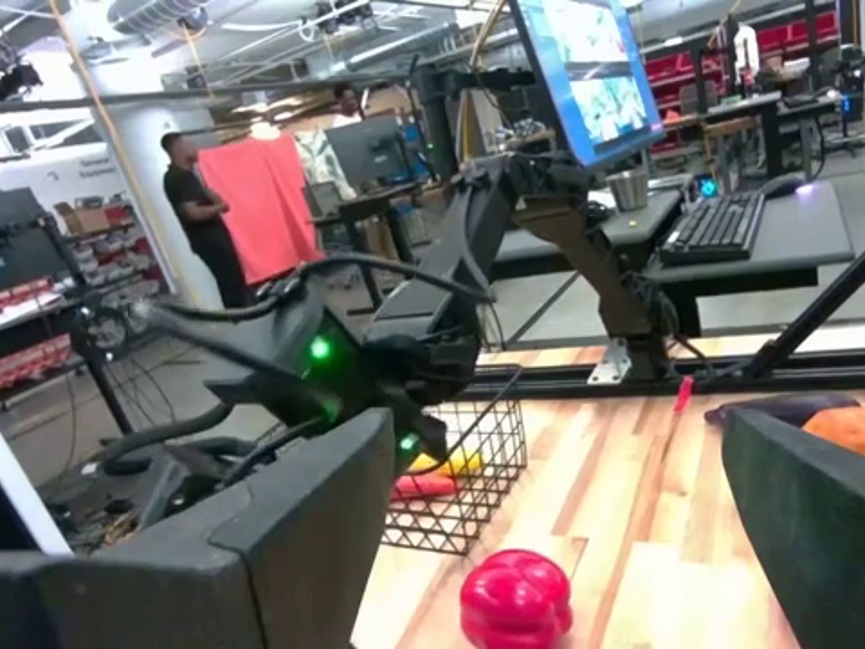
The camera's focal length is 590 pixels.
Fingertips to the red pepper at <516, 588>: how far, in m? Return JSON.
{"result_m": 0.375}
